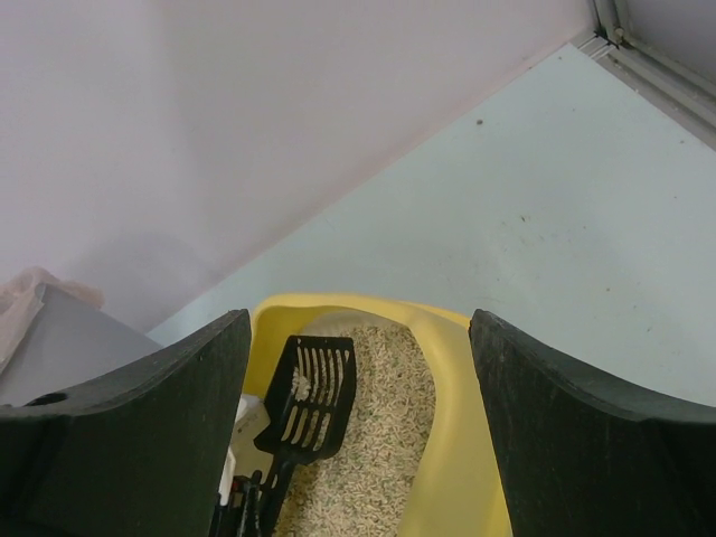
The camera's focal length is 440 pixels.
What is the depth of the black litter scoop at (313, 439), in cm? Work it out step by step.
Actual size ≈ 6.8 cm
Edge pixels: (269, 427), (339, 446)
Size in pixels = √((339 - 269)² + (446 - 427)²) = 73 px
Distance from the camera = focal length · actual size / size in pixels = 440 · 6.8 / 73 = 41.0 cm
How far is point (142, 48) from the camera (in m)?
0.526
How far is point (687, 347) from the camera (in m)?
0.332
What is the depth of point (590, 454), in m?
0.072
